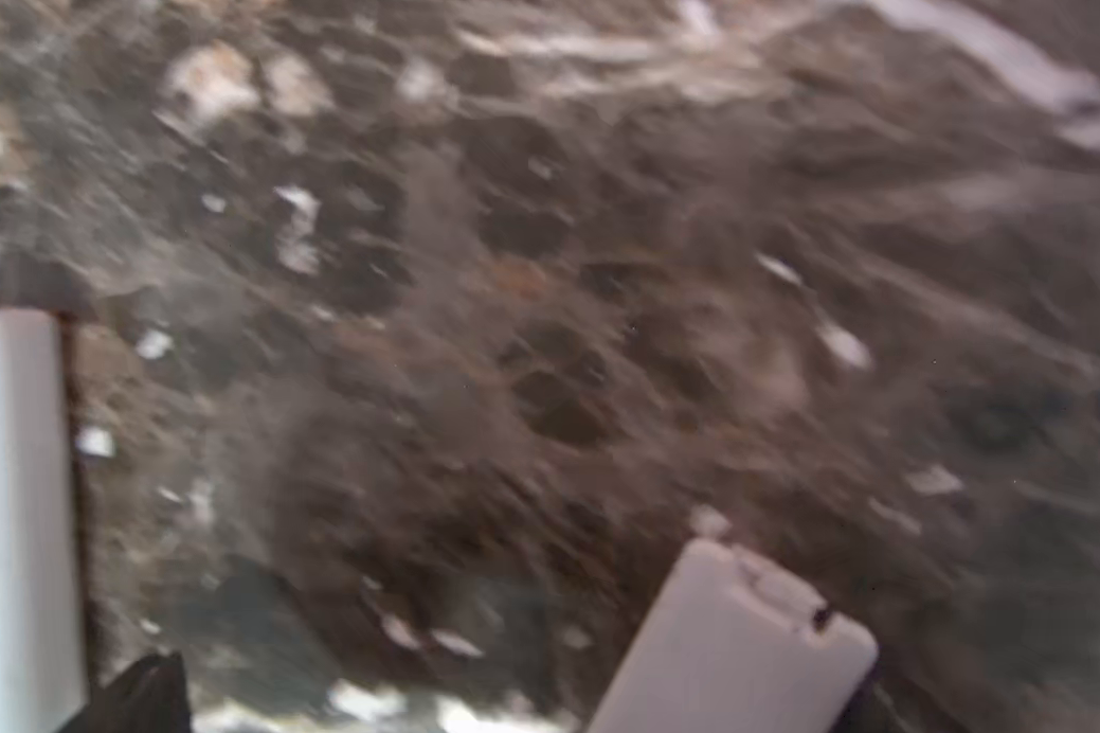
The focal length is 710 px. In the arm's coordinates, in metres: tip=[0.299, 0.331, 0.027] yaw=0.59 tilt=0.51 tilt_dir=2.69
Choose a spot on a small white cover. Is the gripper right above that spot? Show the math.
Small white cover: pixel (705, 716)
Going straight down, the gripper lands at: (518, 641)
Gap right in the picture ~ 0.027 m
Gap up in the picture ~ 0.000 m
Picture right, in the arm's axes = (cos(yaw), sin(yaw)) = (cos(0.59), sin(0.59)) = (0.831, 0.556)
Picture up, in the arm's axes = (-sin(yaw), cos(yaw)) = (-0.556, 0.831)
Move = gap right * picture right + gap up * picture up = 0.027 * (0.831, 0.556) + 0.000 * (-0.556, 0.831) = (0.022, 0.015) m
Target = tip + move = (0.299, 0.331) + (0.022, 0.015) = (0.321, 0.346) m
Distance to move = sqrt(0.022**2 + 0.015**2) = 0.027 m
Lined up (within 0.02 m)? 0.027 >= 0.02, so no
